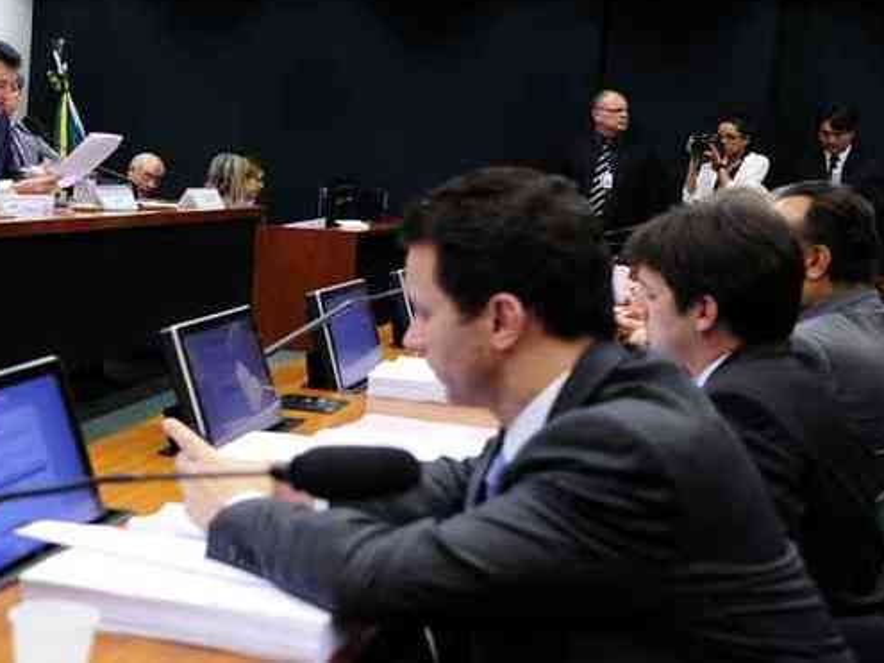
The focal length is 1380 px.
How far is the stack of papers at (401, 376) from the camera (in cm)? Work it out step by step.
Opposite edges: (366, 383), (444, 391)
Real span across the view ≈ 17.1 cm
Span in the image = √((444 − 366)² + (391 − 383)²) = 78 px
Distance from the camera = focal length × real span / span in the image = 1380 × 17.1 / 78 = 302.5 cm
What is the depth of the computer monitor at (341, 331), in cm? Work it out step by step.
Opposite edges: (347, 280), (346, 391)
Real span across the view ≈ 26.3 cm
Span in the image = √((347 − 346)² + (391 − 280)²) = 111 px
Distance from the camera = focal length × real span / span in the image = 1380 × 26.3 / 111 = 327.0 cm
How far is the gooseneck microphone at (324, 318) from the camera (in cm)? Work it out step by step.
Opposite edges: (264, 354), (398, 288)
Real span across the view ≈ 32.1 cm
Span in the image = √((398 − 264)² + (354 − 288)²) = 149 px
Distance from the camera = focal length × real span / span in the image = 1380 × 32.1 / 149 = 297.3 cm
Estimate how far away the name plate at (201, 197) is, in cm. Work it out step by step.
Opposite edges: (176, 204), (225, 204)
Real span across the view ≈ 23.8 cm
Span in the image = 225 − 176 = 49 px
Distance from the camera = focal length × real span / span in the image = 1380 × 23.8 / 49 = 670.3 cm
